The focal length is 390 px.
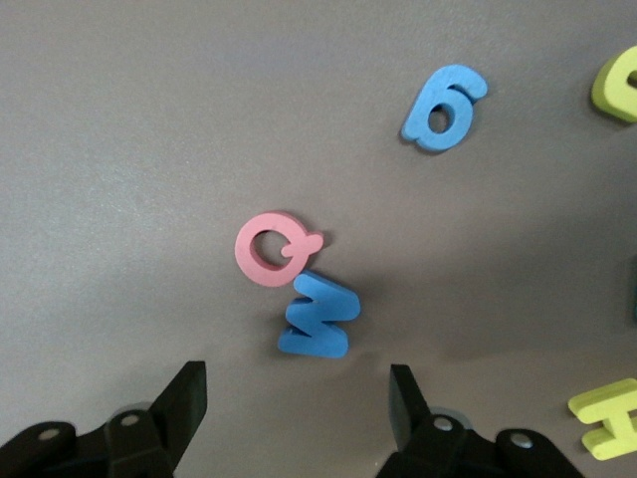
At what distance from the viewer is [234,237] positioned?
17.4 cm

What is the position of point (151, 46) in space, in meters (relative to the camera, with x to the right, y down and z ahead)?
(-0.071, -0.082, 0.160)

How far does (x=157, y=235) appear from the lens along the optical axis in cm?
17.6

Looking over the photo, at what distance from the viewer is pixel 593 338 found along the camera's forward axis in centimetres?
17.2

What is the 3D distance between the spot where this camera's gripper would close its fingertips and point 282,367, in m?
0.023

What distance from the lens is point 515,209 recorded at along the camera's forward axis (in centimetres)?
16.3

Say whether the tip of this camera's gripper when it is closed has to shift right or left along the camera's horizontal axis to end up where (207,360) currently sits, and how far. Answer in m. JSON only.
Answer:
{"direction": "left", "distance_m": 0.045}

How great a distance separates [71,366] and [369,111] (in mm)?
191

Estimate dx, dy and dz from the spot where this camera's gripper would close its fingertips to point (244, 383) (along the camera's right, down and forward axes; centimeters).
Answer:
(-2.8, 0.7, 2.5)

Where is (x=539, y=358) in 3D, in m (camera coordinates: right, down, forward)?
(0.100, 0.053, 0.175)

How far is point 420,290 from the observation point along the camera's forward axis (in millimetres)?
173

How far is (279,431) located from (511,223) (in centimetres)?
14.8

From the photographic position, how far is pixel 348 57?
0.510 feet

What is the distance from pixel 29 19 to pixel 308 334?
0.586 feet

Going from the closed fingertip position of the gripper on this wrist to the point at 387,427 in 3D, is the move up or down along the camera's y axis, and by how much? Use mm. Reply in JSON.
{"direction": "down", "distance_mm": 28}

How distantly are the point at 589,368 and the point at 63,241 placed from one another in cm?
25.1

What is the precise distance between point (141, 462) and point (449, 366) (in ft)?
0.451

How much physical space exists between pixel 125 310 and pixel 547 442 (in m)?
0.177

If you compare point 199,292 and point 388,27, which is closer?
point 388,27

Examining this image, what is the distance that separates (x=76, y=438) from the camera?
0.105 metres

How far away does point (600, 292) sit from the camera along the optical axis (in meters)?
0.167

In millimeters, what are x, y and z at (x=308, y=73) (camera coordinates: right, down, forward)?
(-6, -70, 158)

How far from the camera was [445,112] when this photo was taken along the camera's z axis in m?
0.157

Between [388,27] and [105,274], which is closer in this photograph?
[388,27]
